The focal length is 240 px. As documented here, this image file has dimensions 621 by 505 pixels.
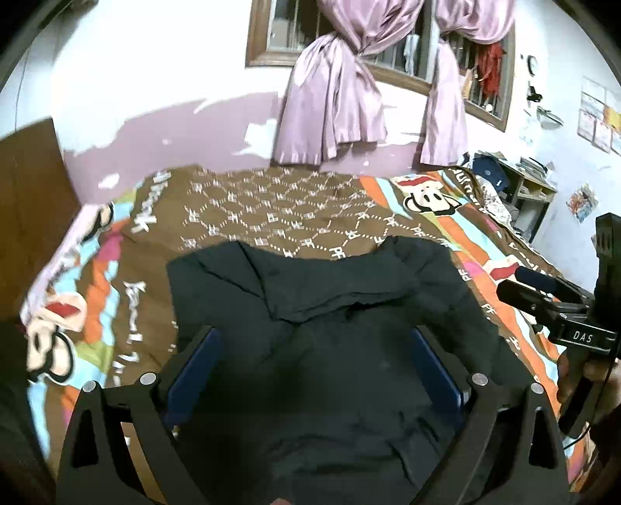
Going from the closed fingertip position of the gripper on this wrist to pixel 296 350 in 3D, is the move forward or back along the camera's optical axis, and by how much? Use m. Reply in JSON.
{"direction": "forward", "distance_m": 0.129}

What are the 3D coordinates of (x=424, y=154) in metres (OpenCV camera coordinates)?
(0.574, -0.546, 1.034)

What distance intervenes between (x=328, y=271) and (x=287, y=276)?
6.3 centimetres

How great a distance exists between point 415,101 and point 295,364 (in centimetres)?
122.1

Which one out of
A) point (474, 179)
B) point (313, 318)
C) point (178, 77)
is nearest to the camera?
point (313, 318)

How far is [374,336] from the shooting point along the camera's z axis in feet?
0.90

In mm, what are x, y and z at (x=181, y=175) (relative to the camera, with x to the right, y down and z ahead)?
(-400, -255, 602)

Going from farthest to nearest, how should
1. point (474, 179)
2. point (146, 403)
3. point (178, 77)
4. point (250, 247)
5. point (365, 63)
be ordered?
point (474, 179), point (365, 63), point (178, 77), point (250, 247), point (146, 403)

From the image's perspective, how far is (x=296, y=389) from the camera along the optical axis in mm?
220

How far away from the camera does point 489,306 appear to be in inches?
14.91

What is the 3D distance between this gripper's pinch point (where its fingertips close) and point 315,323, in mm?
168

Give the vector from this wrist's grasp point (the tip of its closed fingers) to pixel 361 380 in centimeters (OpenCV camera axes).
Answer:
(5.4, 9.6, 9.9)

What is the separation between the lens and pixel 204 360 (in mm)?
89

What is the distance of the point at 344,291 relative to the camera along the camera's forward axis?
1.036ft

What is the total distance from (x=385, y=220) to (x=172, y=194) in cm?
56.8

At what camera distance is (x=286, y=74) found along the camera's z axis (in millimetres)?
695

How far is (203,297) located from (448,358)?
0.931 ft

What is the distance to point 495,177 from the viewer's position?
1003 mm

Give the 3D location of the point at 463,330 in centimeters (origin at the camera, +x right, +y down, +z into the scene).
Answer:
(24.0, 11.2, 30.8)

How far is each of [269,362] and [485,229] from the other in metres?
0.91

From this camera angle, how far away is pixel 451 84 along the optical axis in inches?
31.48

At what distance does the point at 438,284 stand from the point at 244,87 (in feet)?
2.94

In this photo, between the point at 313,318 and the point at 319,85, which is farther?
the point at 319,85

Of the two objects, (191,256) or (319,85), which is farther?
(319,85)

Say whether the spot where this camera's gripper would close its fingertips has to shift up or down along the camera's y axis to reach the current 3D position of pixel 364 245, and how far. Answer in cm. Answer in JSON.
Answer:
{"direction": "up", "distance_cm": 6.4}

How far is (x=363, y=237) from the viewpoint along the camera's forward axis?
1.655 feet
